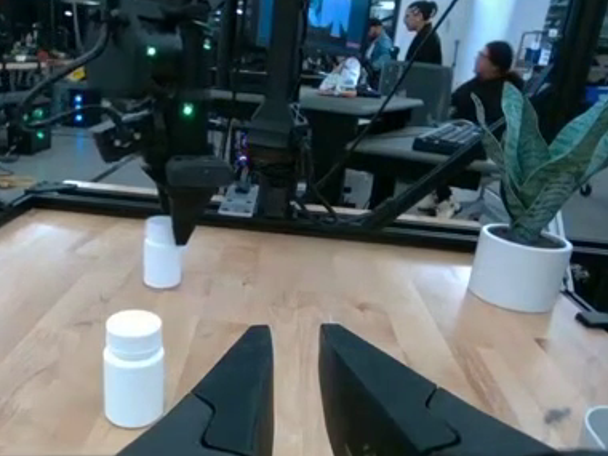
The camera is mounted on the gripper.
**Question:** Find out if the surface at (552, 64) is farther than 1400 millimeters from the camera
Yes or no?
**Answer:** No

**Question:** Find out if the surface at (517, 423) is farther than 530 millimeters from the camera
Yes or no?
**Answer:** No

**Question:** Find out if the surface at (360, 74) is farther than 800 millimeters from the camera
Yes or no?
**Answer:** Yes

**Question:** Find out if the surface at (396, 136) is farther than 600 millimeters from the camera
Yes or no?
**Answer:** Yes

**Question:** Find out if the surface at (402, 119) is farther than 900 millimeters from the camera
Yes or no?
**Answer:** Yes

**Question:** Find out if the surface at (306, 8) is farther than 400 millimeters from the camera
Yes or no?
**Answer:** Yes

